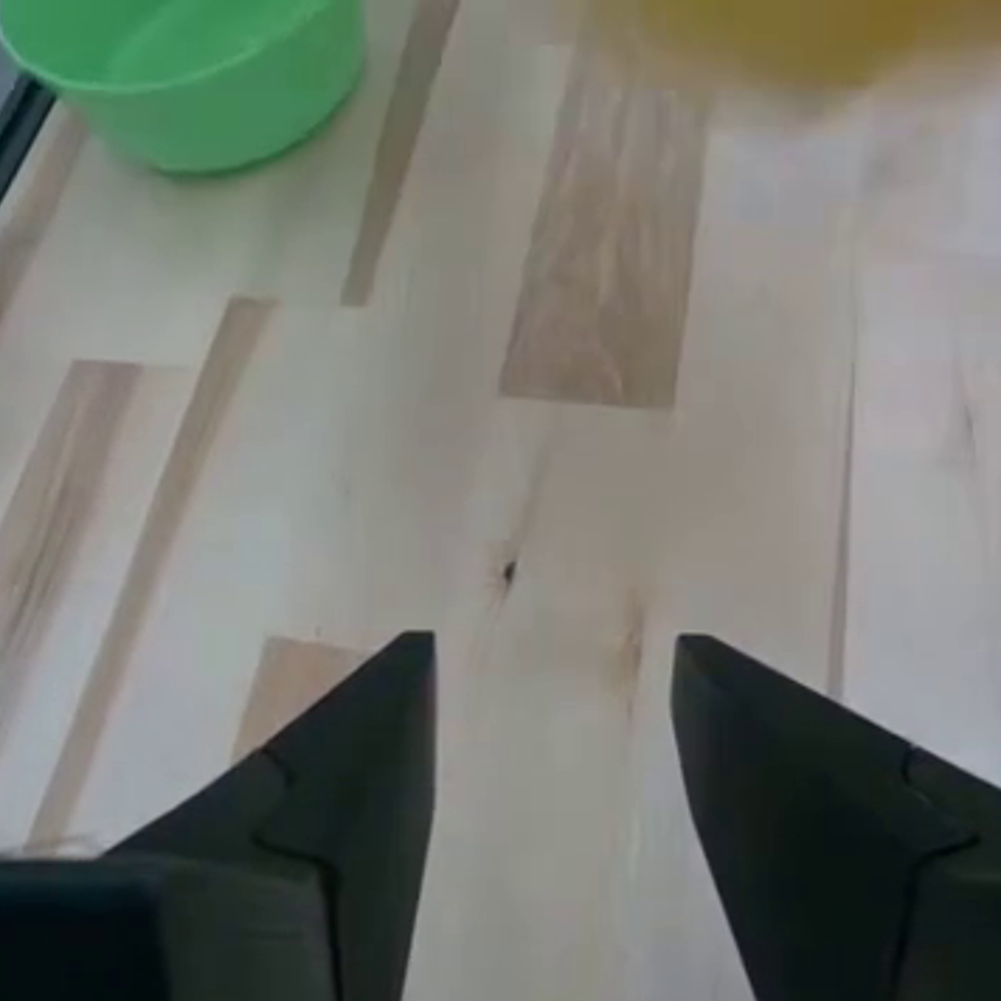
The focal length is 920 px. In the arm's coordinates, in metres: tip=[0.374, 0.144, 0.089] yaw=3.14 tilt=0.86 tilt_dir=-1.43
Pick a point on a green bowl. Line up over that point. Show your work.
Green bowl: at (203, 80)
Spot straight below the gripper: (594, 820)
Offset right in the image ≈ -0.095 m
Offset up in the image ≈ 0.194 m
Image right, in the arm's axes = (cos(yaw), sin(yaw)) = (cos(3.14), sin(3.14)) = (-1.000, 0.002)
Image up, in the arm's axes = (-sin(yaw), cos(yaw)) = (-0.002, -1.000)
Move = offset right × image right + offset up × image up = -0.095 × (-1.000, 0.002) + 0.194 × (-0.002, -1.000) = (0.095, -0.194) m
New position = tip + move = (0.374, 0.144) + (0.095, -0.194) = (0.469, -0.050) m
Distance to move = √(0.095² + (-0.194)²) = 0.216 m
Lined up to begin with (within 0.02 m)? 0.216 ≥ 0.02, so no
